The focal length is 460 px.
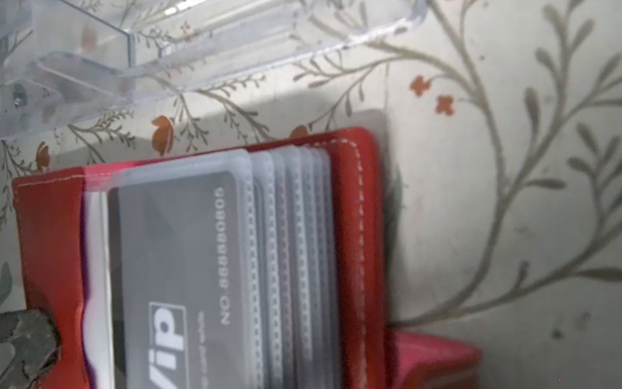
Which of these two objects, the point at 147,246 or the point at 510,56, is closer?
the point at 510,56

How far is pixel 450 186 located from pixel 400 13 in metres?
0.035

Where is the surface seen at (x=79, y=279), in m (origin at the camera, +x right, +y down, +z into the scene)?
(-0.072, 0.025, 0.143)

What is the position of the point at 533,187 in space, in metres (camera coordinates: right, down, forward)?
(0.040, -0.001, 0.081)

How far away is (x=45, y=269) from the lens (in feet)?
0.535

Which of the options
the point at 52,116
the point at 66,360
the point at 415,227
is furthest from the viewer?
the point at 52,116

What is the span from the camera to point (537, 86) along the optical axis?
81 millimetres

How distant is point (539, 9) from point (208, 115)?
8.6 cm

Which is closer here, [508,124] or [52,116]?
[508,124]

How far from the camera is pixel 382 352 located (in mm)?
91

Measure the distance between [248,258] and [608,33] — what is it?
0.239 ft

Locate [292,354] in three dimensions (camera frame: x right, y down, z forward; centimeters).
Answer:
(-0.4, 2.9, 8.8)

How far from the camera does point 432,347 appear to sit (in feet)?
0.291

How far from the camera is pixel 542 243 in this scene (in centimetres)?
8.0

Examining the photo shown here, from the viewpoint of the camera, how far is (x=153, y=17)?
0.474ft

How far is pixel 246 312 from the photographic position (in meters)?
0.090

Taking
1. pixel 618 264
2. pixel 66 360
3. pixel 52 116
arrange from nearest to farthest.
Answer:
pixel 618 264 → pixel 66 360 → pixel 52 116

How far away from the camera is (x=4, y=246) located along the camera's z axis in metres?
0.208

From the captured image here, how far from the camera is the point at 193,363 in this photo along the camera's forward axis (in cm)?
10.1

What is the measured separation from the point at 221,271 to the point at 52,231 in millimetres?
94

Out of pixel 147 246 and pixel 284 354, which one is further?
pixel 147 246

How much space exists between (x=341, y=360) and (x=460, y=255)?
3.1cm
